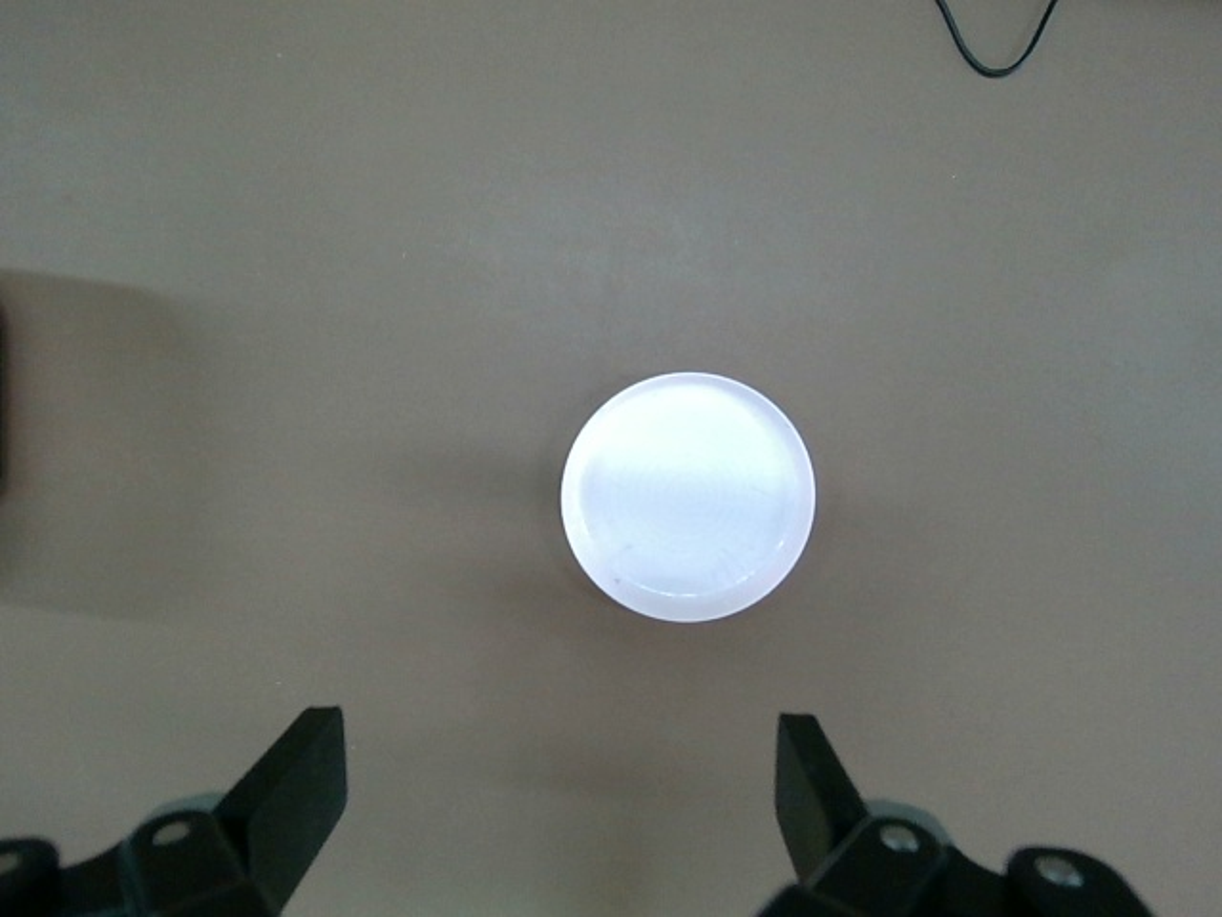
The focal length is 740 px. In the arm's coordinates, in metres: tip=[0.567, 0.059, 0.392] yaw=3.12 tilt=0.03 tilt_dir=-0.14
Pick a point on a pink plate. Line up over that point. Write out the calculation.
Pink plate: at (688, 493)
Going straight down, the gripper lands at: (611, 484)
Offset right in the image ≈ 0.056 m
Offset up in the image ≈ -0.008 m
Image right, in the arm's axes = (cos(yaw), sin(yaw)) = (cos(3.12), sin(3.12)) = (-1.000, 0.022)
Image up, in the arm's axes = (-sin(yaw), cos(yaw)) = (-0.022, -1.000)
Move = offset right × image right + offset up × image up = 0.056 × (-1.000, 0.022) + (-0.008) × (-0.022, -1.000) = (-0.056, 0.009) m
Goal = tip + move = (0.567, 0.059) + (-0.056, 0.009) = (0.511, 0.068) m
Distance to move = √((-0.056)² + 0.009²) = 0.057 m
Lined up to begin with (within 0.02 m)? 0.057 ≥ 0.02, so no
